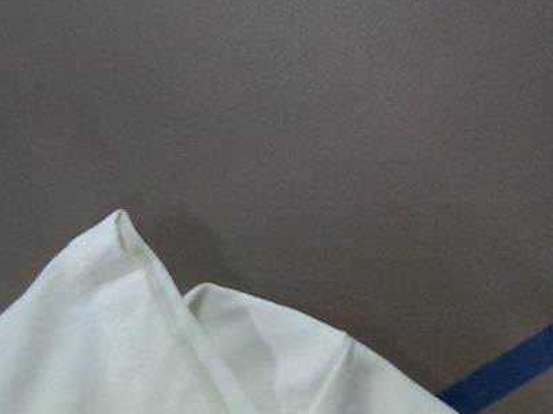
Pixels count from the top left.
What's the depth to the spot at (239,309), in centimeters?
19.4cm
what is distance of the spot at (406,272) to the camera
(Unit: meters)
0.192m
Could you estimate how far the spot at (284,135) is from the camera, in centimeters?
20.3cm
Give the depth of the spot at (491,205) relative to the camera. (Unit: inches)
7.5in
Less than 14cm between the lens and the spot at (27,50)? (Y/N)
N
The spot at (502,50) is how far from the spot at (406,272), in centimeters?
7.5cm
